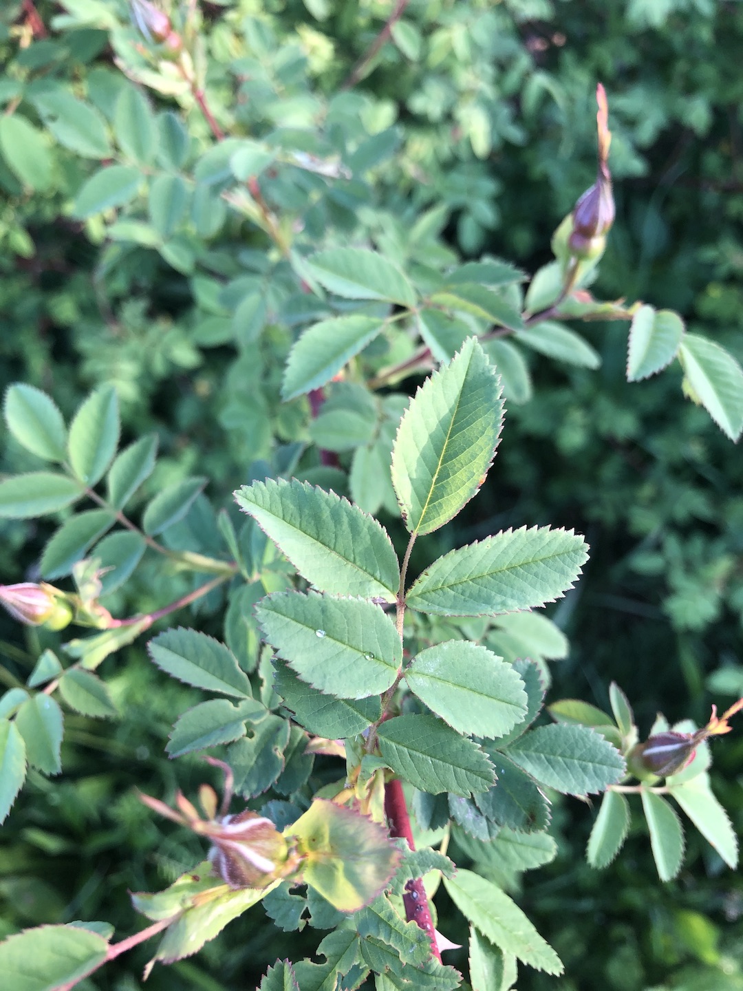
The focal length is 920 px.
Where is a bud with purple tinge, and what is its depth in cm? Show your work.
Pixel: (596, 197)
Edge pixels: (587, 257), (599, 82)
Apparent span = sqrt((599 - 587)**2 + (257 - 82)**2) = 175 px
True span ~ 3.8 cm
Distance = focal length * true span / apparent span = 920 * 3.8 / 175 = 20.0 cm
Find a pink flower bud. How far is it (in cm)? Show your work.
Pixel: (247, 849)
Edge pixels: (211, 824), (279, 874)
Apparent span = sqrt((279 - 211)**2 + (874 - 824)**2) = 84 px
True span ~ 1.2 cm
Distance = focal length * true span / apparent span = 920 * 1.2 / 84 = 13.1 cm
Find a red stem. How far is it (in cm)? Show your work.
Pixel: (412, 885)
Edge pixels: (391, 782), (440, 962)
Apparent span = sqrt((440 - 391)**2 + (962 - 782)**2) = 187 px
True span ~ 3.3 cm
Distance = focal length * true span / apparent span = 920 * 3.3 / 187 = 16.2 cm
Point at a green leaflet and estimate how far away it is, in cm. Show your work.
Pixel: (448, 439)
Edge pixels: (414, 533), (479, 346)
Apparent span = sqrt((479 - 414)**2 + (533 - 346)**2) = 198 px
True span ~ 3.2 cm
Distance = focal length * true span / apparent span = 920 * 3.2 / 198 = 14.9 cm
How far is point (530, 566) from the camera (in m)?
0.15
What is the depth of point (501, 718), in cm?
14.4
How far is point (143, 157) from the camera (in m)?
0.27
